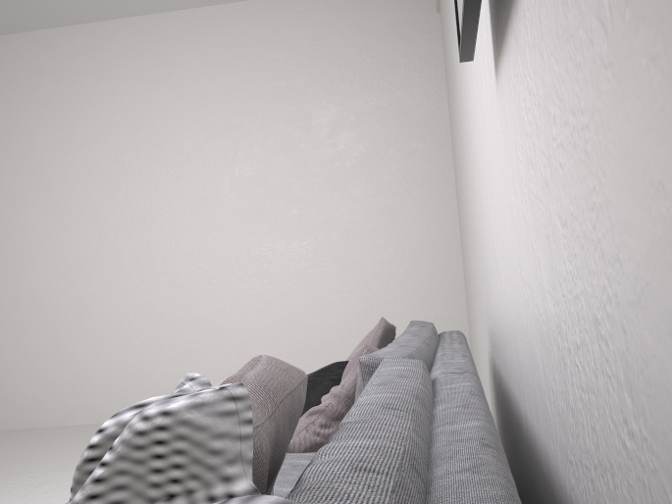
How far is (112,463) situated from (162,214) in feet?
20.8

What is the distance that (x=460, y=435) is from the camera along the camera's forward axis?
112cm

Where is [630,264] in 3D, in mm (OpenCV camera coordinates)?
(220, 9, 657)

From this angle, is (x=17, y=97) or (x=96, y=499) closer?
(x=96, y=499)

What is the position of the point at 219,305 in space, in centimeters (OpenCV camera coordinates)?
(-92, 42, 681)

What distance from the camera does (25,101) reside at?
7059 mm

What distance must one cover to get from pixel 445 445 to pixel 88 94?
6478 mm

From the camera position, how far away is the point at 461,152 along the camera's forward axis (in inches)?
175

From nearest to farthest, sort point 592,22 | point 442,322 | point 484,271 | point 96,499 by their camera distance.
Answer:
1. point 96,499
2. point 592,22
3. point 484,271
4. point 442,322

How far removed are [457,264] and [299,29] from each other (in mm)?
2183

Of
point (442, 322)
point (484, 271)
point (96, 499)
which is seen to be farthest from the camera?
point (442, 322)

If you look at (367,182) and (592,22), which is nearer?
(592,22)

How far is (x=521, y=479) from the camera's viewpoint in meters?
2.11

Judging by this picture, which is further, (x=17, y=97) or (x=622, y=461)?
(x=17, y=97)

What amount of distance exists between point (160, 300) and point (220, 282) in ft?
1.67

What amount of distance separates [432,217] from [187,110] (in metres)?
2.10

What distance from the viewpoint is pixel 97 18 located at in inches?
272

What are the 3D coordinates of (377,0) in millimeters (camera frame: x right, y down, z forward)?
(312, -1920, 6720)

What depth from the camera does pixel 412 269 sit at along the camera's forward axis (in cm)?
663

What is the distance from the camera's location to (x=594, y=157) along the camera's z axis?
0.76 m

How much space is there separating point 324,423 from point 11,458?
3.81 meters

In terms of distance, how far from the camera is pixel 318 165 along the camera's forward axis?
22.1 ft

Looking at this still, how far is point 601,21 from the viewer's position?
0.69 m
